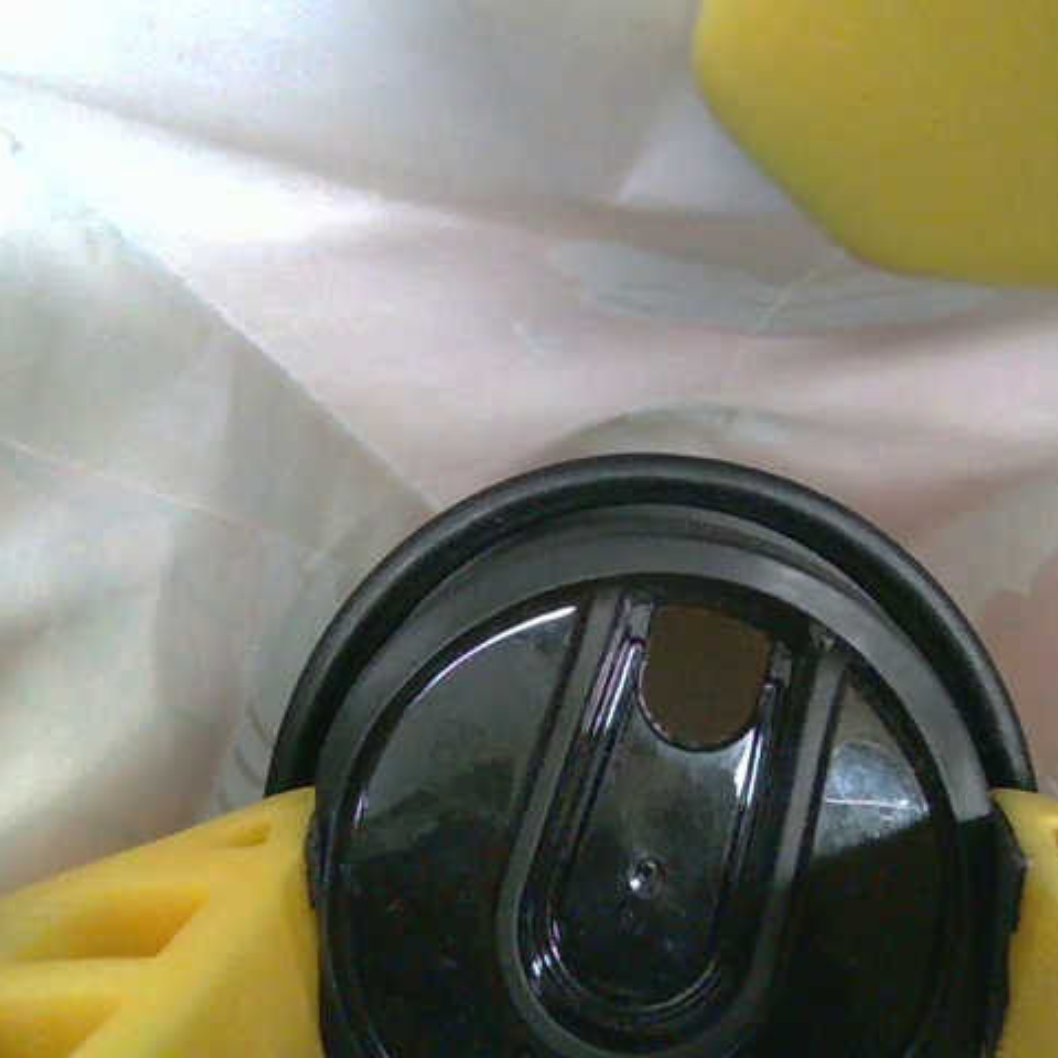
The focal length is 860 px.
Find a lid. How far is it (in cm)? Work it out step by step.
Location: (653, 739)
Endpoints: (276, 757), (1026, 757)
Size in pixels = 1026 - 276 = 750 px
Physical size ≈ 8.0 cm
Depth = focal length · physical size / size in pixels = 860 · 8.0 / 750 = 9.2 cm
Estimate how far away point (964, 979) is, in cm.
8.1
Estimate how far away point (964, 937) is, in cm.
8.1
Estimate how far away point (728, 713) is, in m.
0.085
